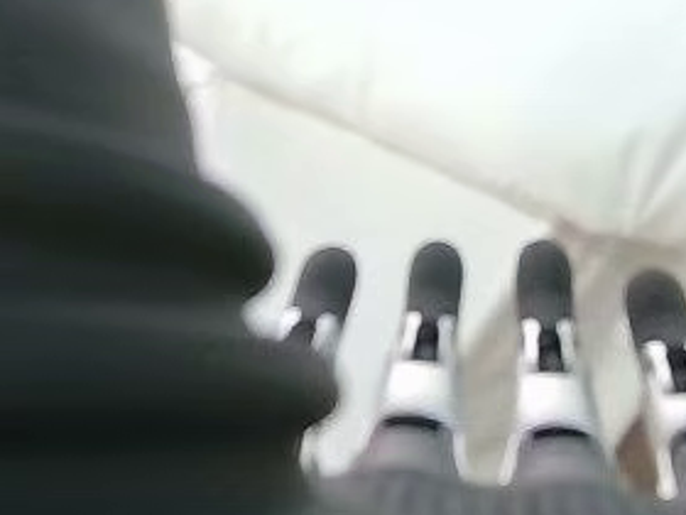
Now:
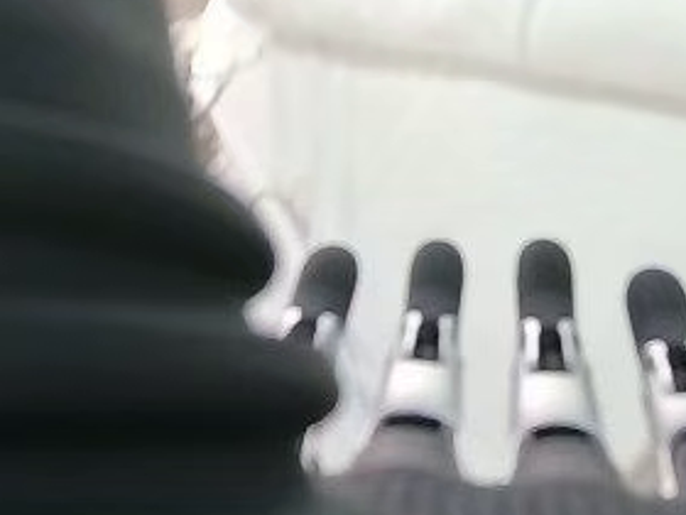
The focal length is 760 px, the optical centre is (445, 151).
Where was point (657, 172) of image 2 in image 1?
[447, 220]
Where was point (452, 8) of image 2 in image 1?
[321, 82]
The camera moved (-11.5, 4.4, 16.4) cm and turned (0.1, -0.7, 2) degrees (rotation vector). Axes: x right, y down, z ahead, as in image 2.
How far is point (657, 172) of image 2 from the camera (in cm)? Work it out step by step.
Same point in image 1: (447, 220)
Lens distortion: small
Without the rotation = (447, 220) rotated by (-0.1, 0.7, -2) degrees = (459, 221)
Disparity in x = 459 - 657 = -198 px
Pixels from centre = 459 - 445 = 14 px
Depth = (focal length * move right - pixels from centre * move ahead) / disparity = (760 * (-11.5) - 14 * 16.4) / (-198) = (-8740 - 229.6) / (-198) = -8969.6 / (-198) = 45.3 cm
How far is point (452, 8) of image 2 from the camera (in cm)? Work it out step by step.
Same point in image 1: (321, 82)
Lens distortion: small
Without the rotation = (321, 82) rotated by (-0.1, 0.7, -2) degrees = (328, 88)
Disparity in x = 328 - 452 = -124 px
Pixels from centre = 328 - 445 = -117 px
Depth = (focal length * move right - pixels from centre * move ahead) / disparity = (760 * (-11.5) - (-117) * 16.4) / (-124) = (-8740 - (-1918.8)) / (-124) = -6821.2 / (-124) = 55.0 cm
